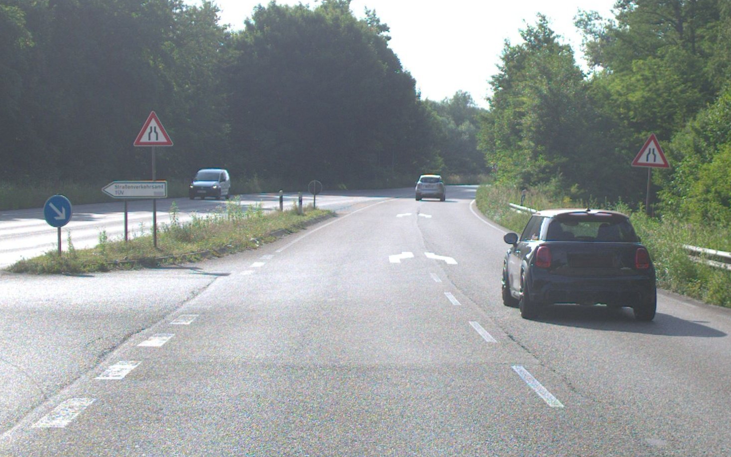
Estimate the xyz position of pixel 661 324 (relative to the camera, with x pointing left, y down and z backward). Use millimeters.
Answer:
(-3740, 1204, -21613)

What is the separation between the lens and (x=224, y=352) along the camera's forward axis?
16.5 m

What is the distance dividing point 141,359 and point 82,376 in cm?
163

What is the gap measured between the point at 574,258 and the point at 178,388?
28.2 ft

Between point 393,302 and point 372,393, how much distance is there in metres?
10.7

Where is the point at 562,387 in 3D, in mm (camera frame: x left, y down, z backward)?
(-1634, 1310, -14174)

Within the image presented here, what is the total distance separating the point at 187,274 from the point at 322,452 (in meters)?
20.3

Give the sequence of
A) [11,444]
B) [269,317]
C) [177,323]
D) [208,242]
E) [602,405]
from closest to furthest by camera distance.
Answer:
[11,444]
[602,405]
[177,323]
[269,317]
[208,242]

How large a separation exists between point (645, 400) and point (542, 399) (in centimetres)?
85

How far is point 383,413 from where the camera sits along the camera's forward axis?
12.2 metres

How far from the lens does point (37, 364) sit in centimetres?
1519

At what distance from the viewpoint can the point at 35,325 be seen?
19402 mm

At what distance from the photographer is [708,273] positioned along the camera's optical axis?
28225mm

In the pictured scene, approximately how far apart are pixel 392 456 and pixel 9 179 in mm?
64073

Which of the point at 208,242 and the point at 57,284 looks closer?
the point at 57,284

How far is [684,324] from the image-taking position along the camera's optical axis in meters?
21.7

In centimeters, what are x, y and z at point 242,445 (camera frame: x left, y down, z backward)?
(76, 133, -1056)

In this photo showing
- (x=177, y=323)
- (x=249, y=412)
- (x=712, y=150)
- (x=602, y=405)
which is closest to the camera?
(x=249, y=412)

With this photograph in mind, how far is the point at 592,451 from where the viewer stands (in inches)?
414

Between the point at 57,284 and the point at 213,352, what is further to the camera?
the point at 57,284

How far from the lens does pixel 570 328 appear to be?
20.5 m

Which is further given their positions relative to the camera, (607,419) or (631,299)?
(631,299)

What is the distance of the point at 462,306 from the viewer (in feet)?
78.7
